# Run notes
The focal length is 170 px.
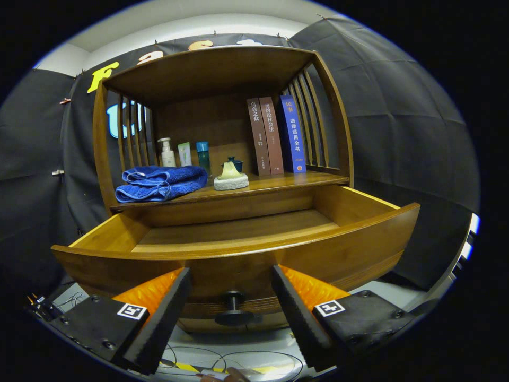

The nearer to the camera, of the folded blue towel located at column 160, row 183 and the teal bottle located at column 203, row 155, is the folded blue towel.
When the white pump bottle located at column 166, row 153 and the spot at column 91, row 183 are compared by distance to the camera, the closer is the white pump bottle located at column 166, row 153.
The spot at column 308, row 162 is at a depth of 21.1 in.
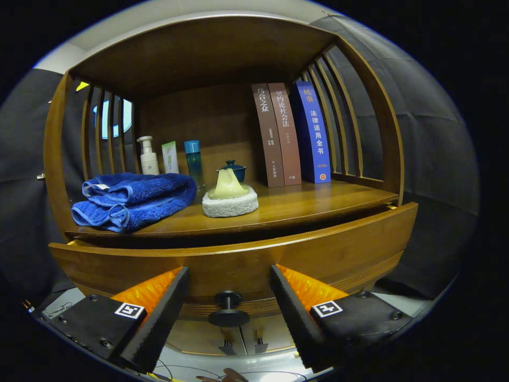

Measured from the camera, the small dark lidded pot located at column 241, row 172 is 15.7 in away.
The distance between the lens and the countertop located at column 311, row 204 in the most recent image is 8.7 in.
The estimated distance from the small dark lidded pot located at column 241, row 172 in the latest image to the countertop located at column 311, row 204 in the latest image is 8.6 in.
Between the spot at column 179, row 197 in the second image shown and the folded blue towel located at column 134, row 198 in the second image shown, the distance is 3.5 in.
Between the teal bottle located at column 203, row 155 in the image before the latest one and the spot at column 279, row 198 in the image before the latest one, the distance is 11.5 in.
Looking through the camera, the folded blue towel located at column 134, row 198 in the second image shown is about 7.2 in away.
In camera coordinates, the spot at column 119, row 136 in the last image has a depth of 13.6 in.
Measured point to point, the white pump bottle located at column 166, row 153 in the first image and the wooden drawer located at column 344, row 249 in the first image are 22.5 in apart.
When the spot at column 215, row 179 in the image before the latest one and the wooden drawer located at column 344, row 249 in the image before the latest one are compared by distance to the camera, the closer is the wooden drawer located at column 344, row 249 in the image before the latest one.
